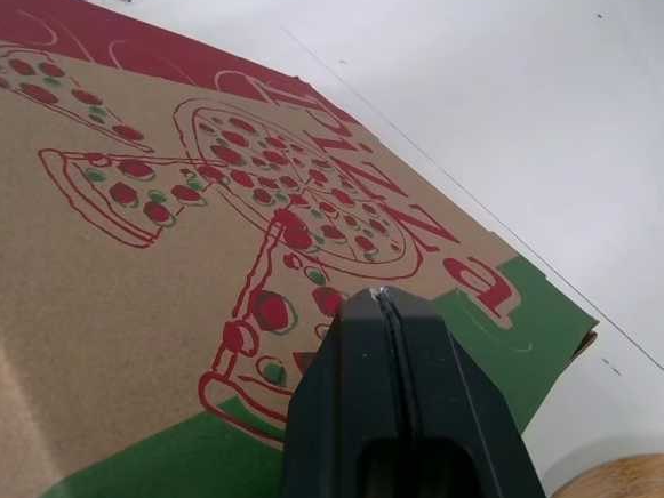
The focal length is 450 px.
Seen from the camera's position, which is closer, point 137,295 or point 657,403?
point 137,295

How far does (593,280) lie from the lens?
0.279 m

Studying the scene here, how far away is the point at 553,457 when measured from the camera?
21.7 centimetres

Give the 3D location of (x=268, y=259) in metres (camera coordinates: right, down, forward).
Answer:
(-0.017, 0.003, 0.118)

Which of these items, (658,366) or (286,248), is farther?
(658,366)

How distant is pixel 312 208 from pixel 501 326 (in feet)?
0.255

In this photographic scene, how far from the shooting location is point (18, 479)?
6.3 cm

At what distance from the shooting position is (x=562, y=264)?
285 millimetres

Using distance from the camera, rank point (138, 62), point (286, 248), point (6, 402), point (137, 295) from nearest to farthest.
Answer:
point (6, 402) < point (137, 295) < point (286, 248) < point (138, 62)

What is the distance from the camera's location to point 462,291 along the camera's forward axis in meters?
0.159

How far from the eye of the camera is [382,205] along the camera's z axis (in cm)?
19.3

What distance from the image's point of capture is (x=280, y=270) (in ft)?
0.387

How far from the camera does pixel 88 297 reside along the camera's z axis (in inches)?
3.27

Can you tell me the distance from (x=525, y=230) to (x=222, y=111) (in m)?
0.215

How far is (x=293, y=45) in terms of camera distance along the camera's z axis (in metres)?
0.421

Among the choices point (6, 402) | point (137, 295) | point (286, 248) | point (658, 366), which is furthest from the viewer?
point (658, 366)

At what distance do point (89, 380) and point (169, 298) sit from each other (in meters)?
0.023

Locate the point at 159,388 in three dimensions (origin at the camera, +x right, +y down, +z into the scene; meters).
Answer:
(-0.030, 0.024, 0.077)

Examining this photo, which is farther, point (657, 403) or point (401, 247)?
point (657, 403)

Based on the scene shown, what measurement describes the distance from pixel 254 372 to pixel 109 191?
0.187ft

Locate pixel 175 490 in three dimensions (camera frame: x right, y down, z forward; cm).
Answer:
(-2.4, 3.7, 6.7)

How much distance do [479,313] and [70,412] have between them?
0.124 metres
